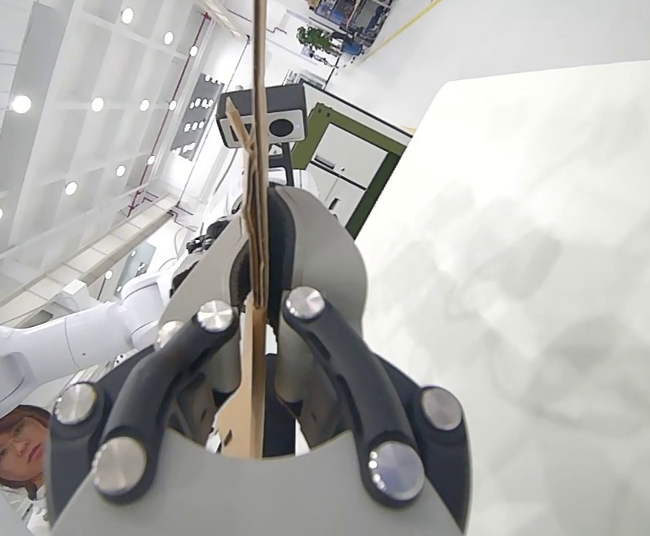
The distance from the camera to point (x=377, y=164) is 1.224 m.
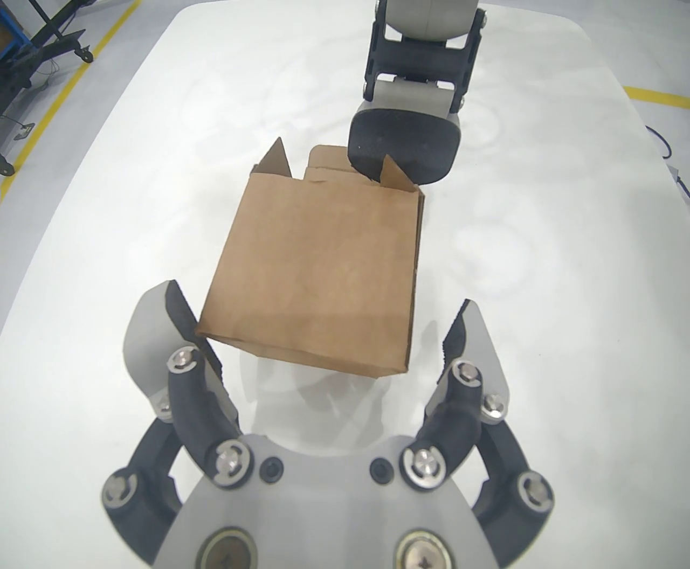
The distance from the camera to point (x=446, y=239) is 0.199 m.
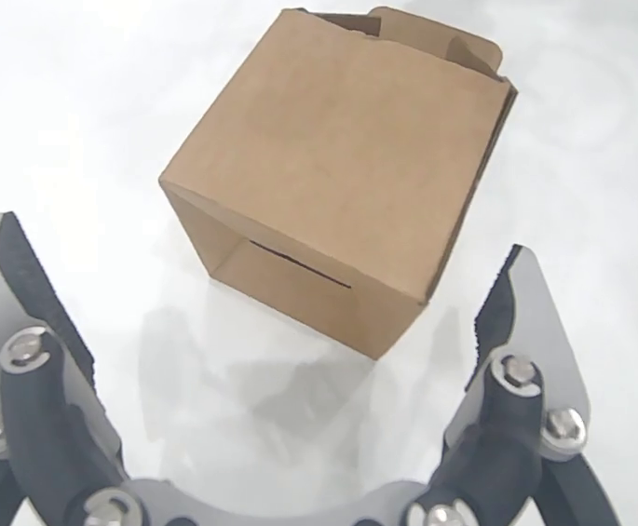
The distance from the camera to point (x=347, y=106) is 0.134 m.
